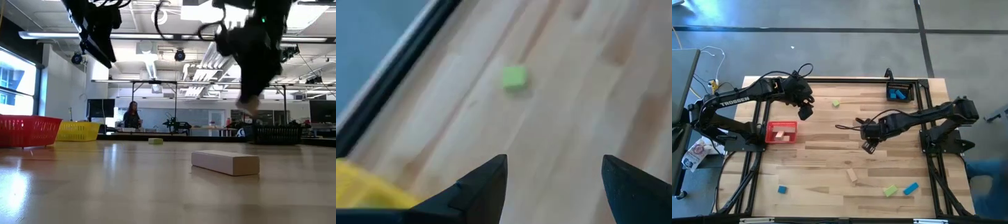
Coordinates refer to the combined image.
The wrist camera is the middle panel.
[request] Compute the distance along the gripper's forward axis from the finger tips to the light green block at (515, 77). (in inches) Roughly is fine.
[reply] 9 inches
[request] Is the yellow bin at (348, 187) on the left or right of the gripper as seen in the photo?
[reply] left
